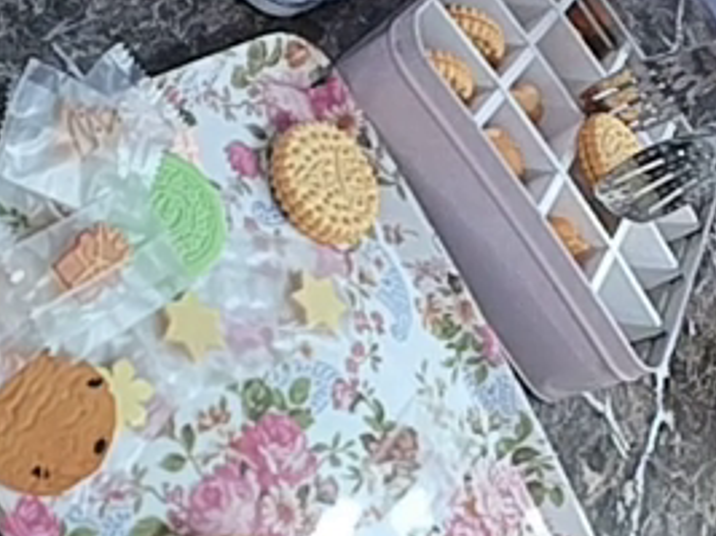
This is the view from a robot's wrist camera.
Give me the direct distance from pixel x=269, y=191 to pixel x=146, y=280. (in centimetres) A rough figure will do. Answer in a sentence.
Pixel x=269, y=191 and pixel x=146, y=280 sit about 8cm from each other.
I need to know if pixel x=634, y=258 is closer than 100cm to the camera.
yes
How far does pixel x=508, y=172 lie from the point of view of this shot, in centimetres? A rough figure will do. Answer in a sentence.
Seen from the camera, pixel x=508, y=172 lies at a depth of 35cm.
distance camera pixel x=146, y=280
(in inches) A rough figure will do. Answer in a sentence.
Pixel x=146, y=280 is at a depth of 11in.
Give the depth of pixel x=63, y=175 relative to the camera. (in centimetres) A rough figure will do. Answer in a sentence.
The distance from the camera to pixel x=63, y=175 is 26cm.
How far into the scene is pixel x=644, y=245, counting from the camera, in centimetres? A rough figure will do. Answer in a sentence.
The depth of pixel x=644, y=245 is 44cm.
